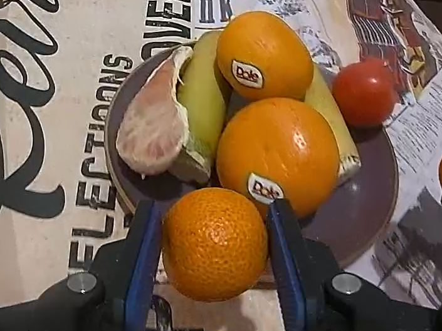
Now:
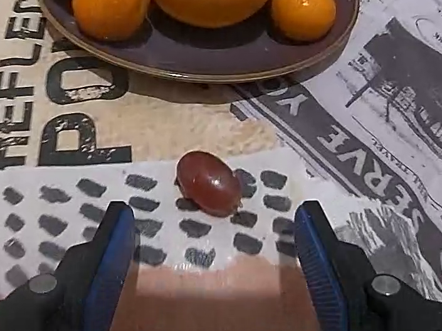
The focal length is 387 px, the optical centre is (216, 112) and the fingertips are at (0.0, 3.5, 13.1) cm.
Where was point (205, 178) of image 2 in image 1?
out of view
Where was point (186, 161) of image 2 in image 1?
out of view
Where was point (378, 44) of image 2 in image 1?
[409, 219]
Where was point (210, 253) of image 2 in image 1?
out of view
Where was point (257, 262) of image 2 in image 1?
out of view
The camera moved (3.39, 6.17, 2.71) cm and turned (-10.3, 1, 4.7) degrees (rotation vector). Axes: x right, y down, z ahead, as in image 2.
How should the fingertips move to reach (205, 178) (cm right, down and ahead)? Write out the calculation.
In image 1: out of view, so can't triangulate
Depth ≈ 14.1 cm
Right of the camera = (x - centre x) * depth / focal length = (205 - 216) * 14.1 / 387 = -0.4 cm
Down from the camera = (y - centre y) * depth / focal length = (178 - 112) * 14.1 / 387 = 2.4 cm
From the fingertips = (right, down, depth) - fingertips = (-0.4, 2.4, 14.1) - (0.0, 3.5, 13.1) = (-0.4, -1.1, 1.0) cm
Would closing now pinch that exact spot? maybe
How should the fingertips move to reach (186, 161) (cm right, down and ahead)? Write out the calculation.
In image 1: out of view, so can't triangulate
Depth ≈ 14.7 cm
Right of the camera = (x - centre x) * depth / focal length = (186 - 216) * 14.7 / 387 = -1.1 cm
Down from the camera = (y - centre y) * depth / focal length = (161 - 112) * 14.7 / 387 = 1.9 cm
From the fingertips = (right, down, depth) - fingertips = (-1.1, 1.9, 14.7) - (0.0, 3.5, 13.1) = (-1.1, -1.6, 1.6) cm
Would closing now pinch that exact spot? no
